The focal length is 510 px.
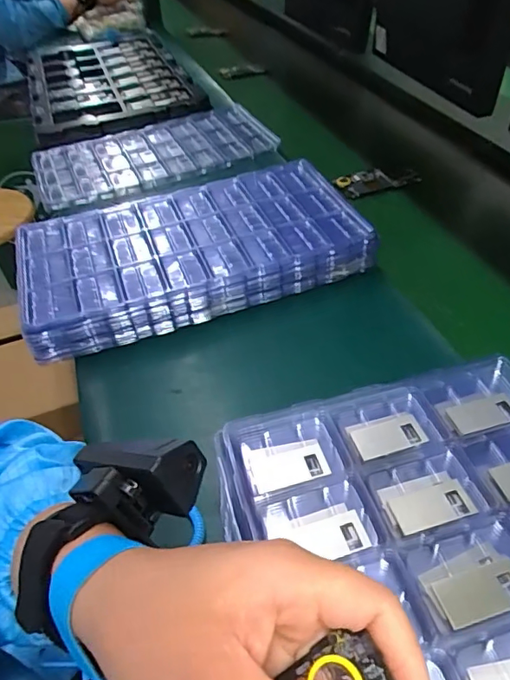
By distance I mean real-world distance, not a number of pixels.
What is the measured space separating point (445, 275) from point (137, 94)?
72.2cm

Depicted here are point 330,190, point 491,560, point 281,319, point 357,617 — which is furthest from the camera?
point 330,190

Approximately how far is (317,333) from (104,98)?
28.92 inches

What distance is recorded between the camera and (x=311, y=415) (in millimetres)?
321

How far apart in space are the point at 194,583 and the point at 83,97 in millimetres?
1098

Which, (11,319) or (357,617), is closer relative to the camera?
(357,617)

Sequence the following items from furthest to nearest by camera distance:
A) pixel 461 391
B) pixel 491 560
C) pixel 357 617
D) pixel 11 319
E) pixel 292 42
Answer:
pixel 292 42 > pixel 11 319 > pixel 461 391 > pixel 491 560 > pixel 357 617

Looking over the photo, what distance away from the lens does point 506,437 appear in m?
0.31

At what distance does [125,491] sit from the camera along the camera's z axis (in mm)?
233

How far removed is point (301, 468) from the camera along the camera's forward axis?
0.972 feet

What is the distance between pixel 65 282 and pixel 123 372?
0.11m

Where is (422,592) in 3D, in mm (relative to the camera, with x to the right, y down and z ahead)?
(82, 124, 246)

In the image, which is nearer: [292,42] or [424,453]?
[424,453]

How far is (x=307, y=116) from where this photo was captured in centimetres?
115.8

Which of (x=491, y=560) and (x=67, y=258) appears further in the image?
(x=67, y=258)

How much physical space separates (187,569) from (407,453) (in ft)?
0.54

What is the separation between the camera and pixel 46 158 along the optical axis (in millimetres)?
845

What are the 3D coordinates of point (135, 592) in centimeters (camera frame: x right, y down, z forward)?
(-4.3, 9.0, 18.0)

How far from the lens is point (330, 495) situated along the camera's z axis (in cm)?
28.6

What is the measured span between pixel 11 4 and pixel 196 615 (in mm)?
1545

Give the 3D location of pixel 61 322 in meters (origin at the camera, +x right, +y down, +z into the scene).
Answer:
(-0.189, -0.017, 0.497)

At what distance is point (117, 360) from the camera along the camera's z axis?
0.54 meters

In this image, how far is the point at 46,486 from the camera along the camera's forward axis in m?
0.27
